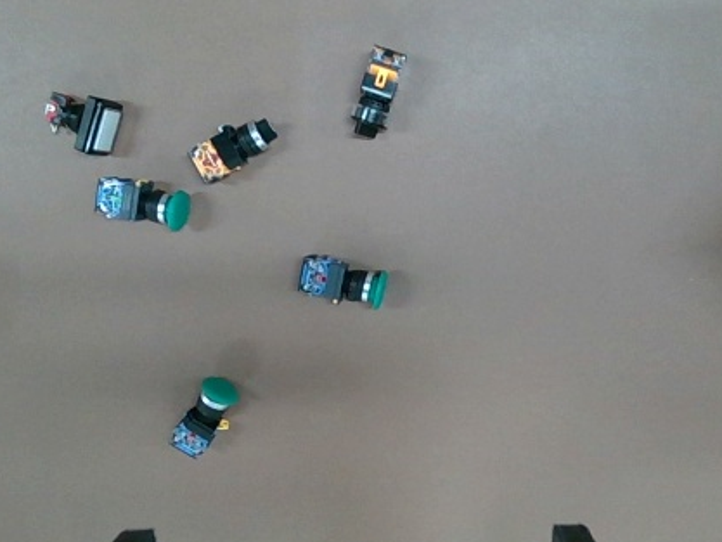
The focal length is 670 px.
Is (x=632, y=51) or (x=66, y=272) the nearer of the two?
(x=632, y=51)

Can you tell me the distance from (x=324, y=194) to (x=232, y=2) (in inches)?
7.40

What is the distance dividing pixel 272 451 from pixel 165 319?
17.1 cm

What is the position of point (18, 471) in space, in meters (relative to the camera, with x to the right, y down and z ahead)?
(-0.361, 0.213, 0.718)

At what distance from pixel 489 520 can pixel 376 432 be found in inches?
5.94

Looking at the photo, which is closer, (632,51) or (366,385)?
(632,51)

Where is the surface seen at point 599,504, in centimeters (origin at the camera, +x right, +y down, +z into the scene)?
(24.5, 24.0, 66.4)

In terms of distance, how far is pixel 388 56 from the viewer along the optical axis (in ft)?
1.895

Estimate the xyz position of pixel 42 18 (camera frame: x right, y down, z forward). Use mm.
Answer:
(-288, -229, 630)

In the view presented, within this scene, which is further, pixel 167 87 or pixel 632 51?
pixel 167 87

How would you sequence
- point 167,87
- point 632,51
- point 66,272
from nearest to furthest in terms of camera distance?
point 632,51, point 167,87, point 66,272

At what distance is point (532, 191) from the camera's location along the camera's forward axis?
2.020ft

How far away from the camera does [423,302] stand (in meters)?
0.644

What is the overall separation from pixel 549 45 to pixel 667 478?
0.439 m

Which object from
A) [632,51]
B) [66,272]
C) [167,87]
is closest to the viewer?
[632,51]

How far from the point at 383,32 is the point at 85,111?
27.2 centimetres

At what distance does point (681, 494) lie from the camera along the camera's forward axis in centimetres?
65.4

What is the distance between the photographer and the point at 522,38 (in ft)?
1.947

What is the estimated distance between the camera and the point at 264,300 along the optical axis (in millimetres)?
658

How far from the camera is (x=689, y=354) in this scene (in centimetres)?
62.8

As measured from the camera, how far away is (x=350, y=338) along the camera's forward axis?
657 mm

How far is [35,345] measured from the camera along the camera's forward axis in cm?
68.9

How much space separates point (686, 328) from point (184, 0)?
55.6cm
